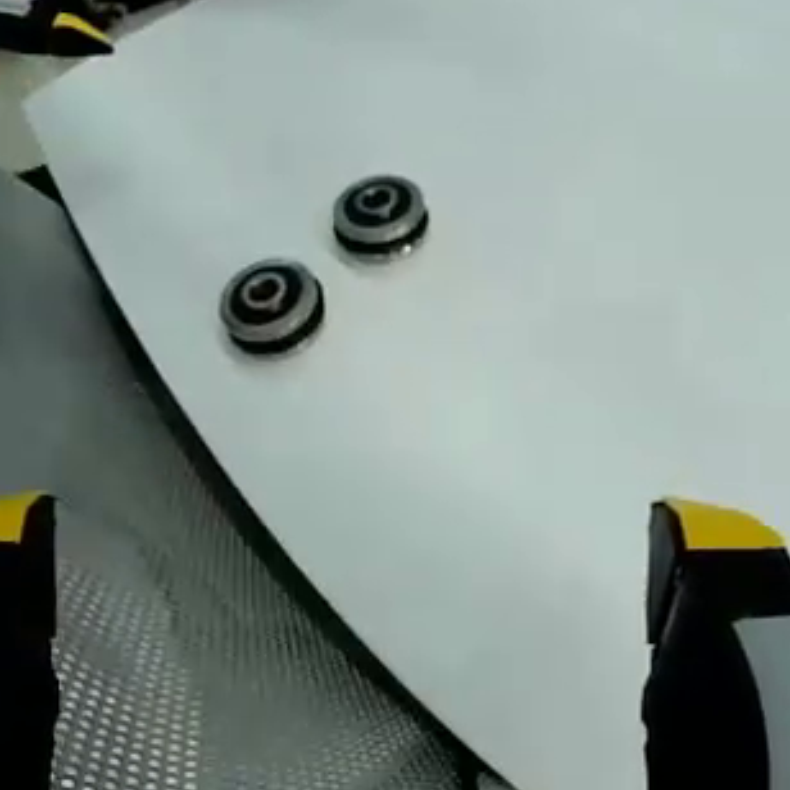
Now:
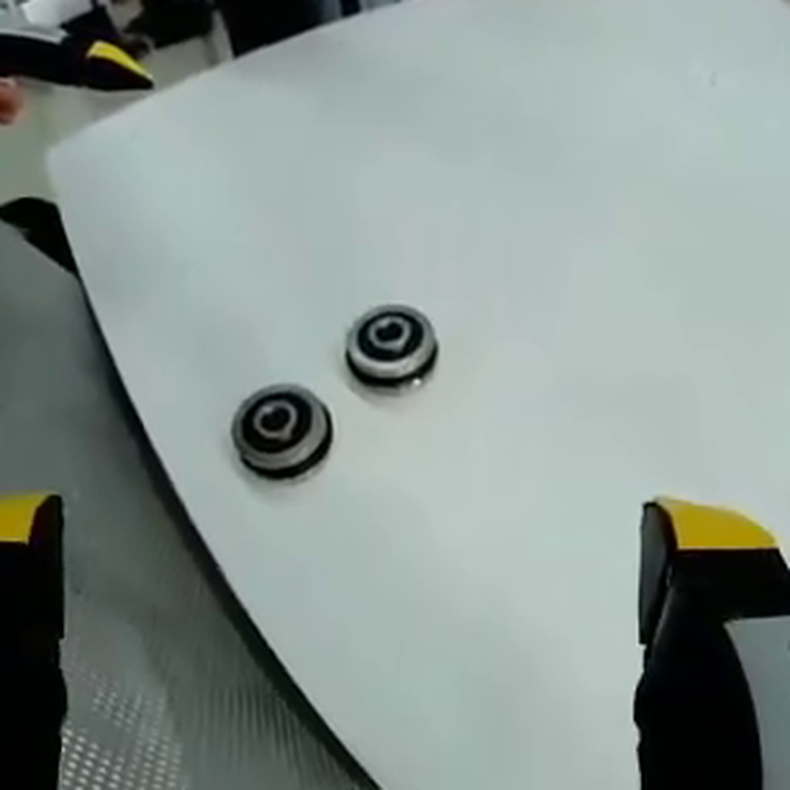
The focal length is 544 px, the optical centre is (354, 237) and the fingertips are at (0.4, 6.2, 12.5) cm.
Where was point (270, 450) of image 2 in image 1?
[259, 322]
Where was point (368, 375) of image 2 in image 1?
[356, 242]
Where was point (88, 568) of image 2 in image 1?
[85, 494]
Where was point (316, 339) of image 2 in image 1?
[302, 220]
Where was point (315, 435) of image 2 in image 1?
[305, 304]
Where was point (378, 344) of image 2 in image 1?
[365, 211]
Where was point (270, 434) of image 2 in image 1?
[258, 305]
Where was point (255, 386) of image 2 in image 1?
[242, 265]
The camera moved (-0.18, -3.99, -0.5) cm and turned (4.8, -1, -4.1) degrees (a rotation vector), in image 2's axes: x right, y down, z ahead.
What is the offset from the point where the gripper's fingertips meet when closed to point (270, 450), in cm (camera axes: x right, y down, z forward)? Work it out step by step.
Same point in image 1: (259, 322)
Lens distortion: too large to triangulate
Depth ≈ 21.5 cm
Right of the camera ≈ -3.5 cm
Down from the camera ≈ 8.9 cm
Offset = (right, down, depth) − fingertips = (-3.5, 8.9, 21.5) − (0.4, 6.2, 12.5) = (-3.9, 2.7, 9.0) cm
Between the fingers? no
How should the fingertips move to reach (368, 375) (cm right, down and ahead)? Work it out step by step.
Same point in image 1: (356, 242)
Lens distortion: small
Without the rotation = (356, 242) rotated by (-4.8, 1, 4.1) degrees = (364, 288)
Disparity in y = 288 − 375 = -87 px
Pixels from centre = 288 − 237 = 51 px
Depth = (focal length × move down − pixels from centre × move ahead) / disparity = (544 × (-3.99) − 51 × (-0.5)) / (-87) = (-2170.56 − (-25.5)) / (-87) = -2145.06 / (-87) = 24.7 cm
Right of the camera ≈ 0.6 cm
Down from the camera ≈ 6.4 cm
Offset = (right, down, depth) − fingertips = (0.6, 6.4, 24.7) − (0.4, 6.2, 12.5) = (0.2, 0.2, 12.2) cm
Between the fingers? no
